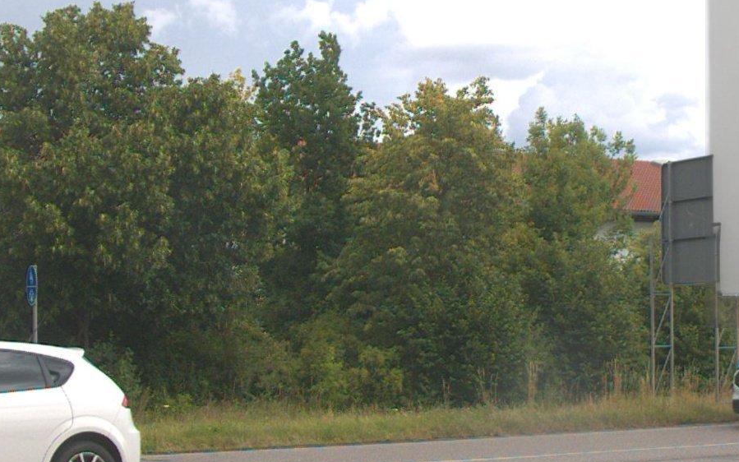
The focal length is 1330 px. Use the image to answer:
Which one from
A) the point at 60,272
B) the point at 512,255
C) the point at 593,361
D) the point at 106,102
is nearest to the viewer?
the point at 60,272

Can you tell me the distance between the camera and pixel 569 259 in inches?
1261

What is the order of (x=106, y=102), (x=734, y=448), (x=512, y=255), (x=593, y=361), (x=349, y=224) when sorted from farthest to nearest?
(x=349, y=224) → (x=512, y=255) → (x=593, y=361) → (x=106, y=102) → (x=734, y=448)

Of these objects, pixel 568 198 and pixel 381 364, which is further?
pixel 568 198

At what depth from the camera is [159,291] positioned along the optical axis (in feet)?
90.5

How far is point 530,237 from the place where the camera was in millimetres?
33252

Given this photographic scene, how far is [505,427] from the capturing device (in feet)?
70.3

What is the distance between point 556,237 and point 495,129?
4.55m

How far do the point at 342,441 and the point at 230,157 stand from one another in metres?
8.76

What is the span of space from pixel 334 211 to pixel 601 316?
833 centimetres

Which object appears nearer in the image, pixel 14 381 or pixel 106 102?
pixel 14 381

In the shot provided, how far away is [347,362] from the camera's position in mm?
31392

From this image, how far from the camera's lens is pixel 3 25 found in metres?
28.0

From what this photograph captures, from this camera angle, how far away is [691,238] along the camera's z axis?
2655cm

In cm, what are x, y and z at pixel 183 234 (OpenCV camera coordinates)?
(-383, 7, 2756)

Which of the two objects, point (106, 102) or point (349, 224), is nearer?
point (106, 102)

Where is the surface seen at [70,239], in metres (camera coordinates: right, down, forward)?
(-5.74, 0.17, 25.69)

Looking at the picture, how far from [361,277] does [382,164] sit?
10.8ft

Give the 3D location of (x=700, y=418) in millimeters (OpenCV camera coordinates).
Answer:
(5827, 3149, 23066)

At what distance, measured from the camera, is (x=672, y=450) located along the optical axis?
16846 millimetres

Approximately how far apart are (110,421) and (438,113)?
70.3ft

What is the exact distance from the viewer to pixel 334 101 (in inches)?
1436

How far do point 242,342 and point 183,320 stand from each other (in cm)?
310
